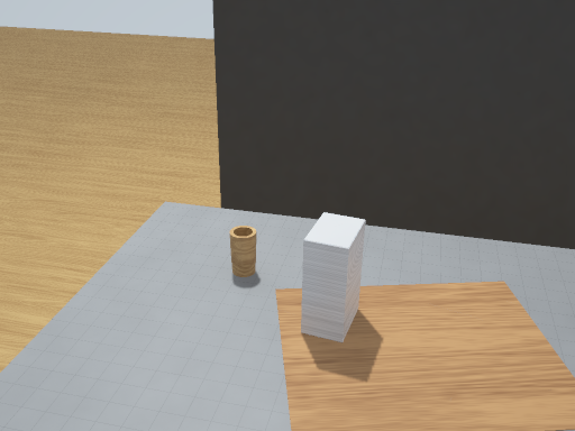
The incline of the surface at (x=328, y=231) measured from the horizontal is 0 degrees.
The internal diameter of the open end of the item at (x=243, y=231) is 0.9 in.
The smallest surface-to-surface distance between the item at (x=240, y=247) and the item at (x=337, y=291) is 3.6 in.
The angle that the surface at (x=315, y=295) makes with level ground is 90 degrees.
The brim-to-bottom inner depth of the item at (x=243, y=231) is 2.0 in.
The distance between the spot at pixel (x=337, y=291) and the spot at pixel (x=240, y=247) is 6.2 in.
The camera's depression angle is 27 degrees.
